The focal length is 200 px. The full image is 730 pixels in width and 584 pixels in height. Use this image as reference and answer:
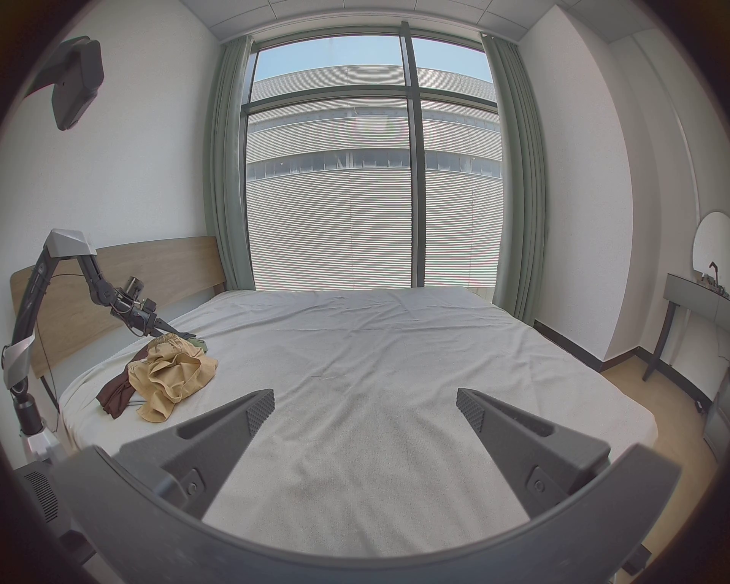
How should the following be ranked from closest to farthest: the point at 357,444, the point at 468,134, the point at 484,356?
1. the point at 357,444
2. the point at 484,356
3. the point at 468,134

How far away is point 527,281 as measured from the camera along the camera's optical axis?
1.32 meters

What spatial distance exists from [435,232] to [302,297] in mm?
1081

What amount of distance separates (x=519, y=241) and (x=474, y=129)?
38.89 inches

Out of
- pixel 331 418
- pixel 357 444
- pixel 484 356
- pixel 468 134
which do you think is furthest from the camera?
pixel 468 134

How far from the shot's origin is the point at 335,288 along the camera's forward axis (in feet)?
5.22

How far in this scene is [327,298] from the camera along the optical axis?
124.9cm

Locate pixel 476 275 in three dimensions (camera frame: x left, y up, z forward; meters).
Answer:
(-0.911, 0.143, 1.474)

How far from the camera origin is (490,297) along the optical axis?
4.952 ft

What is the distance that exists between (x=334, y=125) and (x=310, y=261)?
3.743ft

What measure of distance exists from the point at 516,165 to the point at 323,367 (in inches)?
73.17

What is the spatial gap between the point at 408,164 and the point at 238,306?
1602 millimetres

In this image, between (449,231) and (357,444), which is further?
(449,231)

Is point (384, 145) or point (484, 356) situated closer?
point (484, 356)

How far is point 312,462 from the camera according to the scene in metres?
0.29

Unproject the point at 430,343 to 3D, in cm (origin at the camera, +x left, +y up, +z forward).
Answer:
(-24.2, -18.7, 69.3)

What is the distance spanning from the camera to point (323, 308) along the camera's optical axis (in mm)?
1087

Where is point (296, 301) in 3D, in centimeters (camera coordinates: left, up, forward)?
(43.0, -5.6, 119.8)

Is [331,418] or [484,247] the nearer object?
[331,418]

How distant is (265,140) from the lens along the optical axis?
1292mm

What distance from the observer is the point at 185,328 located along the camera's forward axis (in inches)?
31.12

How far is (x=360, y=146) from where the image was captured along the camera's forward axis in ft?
4.35

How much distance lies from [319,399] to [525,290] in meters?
1.71
